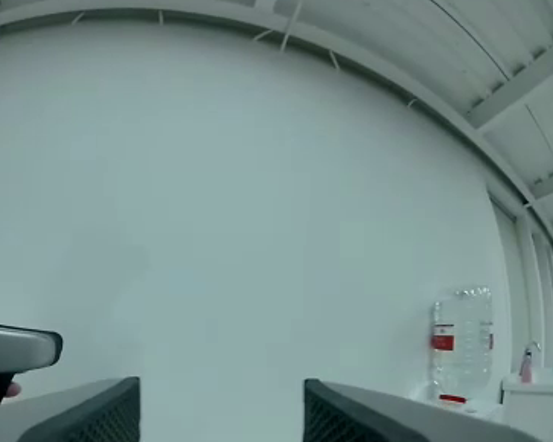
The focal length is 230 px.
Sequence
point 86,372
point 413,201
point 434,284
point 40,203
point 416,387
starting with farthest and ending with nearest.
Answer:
point 413,201
point 434,284
point 416,387
point 40,203
point 86,372

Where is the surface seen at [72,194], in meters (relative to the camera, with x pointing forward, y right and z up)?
(0.560, -0.632, 0.117)

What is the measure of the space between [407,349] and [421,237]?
1.781ft

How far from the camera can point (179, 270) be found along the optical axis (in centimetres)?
60.1

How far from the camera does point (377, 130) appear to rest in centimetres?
133.1

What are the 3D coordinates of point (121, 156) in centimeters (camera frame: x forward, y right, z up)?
(67.7, -51.3, 24.6)

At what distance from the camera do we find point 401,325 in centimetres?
85.0

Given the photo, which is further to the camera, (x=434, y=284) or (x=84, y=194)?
(x=434, y=284)

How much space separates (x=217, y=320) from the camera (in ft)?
1.923

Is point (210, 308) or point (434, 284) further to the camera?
point (434, 284)

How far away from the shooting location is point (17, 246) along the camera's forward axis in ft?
1.389

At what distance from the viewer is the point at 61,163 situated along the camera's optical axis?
0.582 meters

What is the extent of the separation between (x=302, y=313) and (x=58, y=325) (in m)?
0.735

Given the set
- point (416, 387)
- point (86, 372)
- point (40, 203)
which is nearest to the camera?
point (86, 372)

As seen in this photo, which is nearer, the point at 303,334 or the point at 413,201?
the point at 303,334

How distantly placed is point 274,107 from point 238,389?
3.692ft

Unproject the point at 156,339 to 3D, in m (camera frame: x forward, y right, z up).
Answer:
(0.499, -0.312, -0.310)

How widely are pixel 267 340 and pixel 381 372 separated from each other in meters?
0.484

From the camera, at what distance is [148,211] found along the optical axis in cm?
63.8

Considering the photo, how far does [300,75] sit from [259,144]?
0.674 m

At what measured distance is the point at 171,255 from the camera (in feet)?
2.004

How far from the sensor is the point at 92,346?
41.8 centimetres

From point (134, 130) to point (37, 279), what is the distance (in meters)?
0.615
